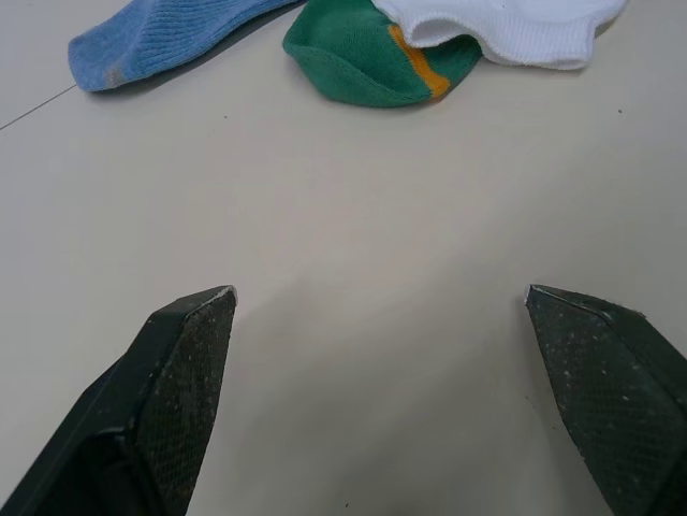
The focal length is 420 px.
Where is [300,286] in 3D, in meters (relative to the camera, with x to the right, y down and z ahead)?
(-0.013, 0.009, 0.121)

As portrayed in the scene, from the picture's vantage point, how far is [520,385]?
0.098m

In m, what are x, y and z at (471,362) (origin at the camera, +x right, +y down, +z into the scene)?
(0.031, 0.026, 0.103)

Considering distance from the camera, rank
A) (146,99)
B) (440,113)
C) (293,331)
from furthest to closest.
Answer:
(146,99)
(440,113)
(293,331)

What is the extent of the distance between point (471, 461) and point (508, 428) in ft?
0.036

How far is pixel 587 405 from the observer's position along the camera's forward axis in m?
0.075

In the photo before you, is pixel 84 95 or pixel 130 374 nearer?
pixel 130 374

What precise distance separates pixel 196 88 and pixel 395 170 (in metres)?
0.103

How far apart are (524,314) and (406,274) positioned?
32mm

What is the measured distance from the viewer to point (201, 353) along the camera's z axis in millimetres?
79

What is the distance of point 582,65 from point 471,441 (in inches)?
4.81

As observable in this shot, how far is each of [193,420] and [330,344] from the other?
45mm

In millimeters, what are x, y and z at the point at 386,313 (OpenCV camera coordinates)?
(11, 15, 114)

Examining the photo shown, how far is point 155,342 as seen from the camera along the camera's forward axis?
69 millimetres

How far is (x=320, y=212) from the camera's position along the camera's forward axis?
0.133 metres

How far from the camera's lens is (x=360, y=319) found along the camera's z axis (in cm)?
11.4

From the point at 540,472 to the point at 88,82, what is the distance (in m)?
0.223

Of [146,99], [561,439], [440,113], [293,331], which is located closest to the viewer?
[561,439]

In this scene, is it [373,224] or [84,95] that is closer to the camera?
[373,224]

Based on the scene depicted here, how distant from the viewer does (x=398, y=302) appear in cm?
11.5

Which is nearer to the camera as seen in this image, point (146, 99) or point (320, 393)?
point (320, 393)

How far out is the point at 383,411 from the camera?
10.2 cm

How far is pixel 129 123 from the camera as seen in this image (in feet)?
0.599
